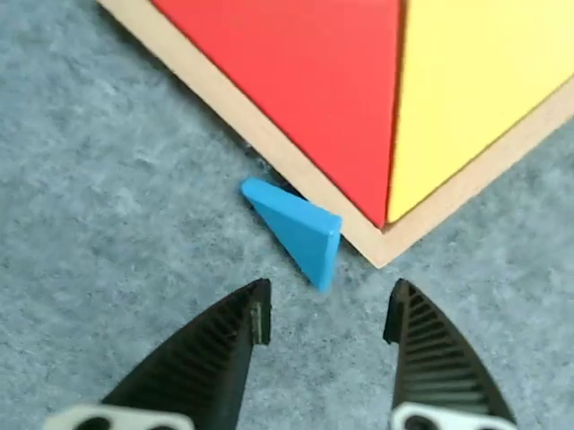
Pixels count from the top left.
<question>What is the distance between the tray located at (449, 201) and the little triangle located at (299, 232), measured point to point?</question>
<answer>Approximately 4.9 cm.</answer>
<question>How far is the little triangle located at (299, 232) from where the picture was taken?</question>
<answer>13.1 cm or so.</answer>
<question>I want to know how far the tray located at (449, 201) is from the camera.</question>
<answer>It's about 12.9 cm away.</answer>
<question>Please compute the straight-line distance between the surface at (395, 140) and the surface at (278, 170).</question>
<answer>I'd say 3.7 cm.</answer>
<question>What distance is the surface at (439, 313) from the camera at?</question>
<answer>It's about 10.5 cm away.</answer>
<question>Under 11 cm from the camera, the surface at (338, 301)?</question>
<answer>No</answer>
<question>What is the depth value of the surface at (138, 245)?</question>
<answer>I'd estimate 14.5 cm.</answer>
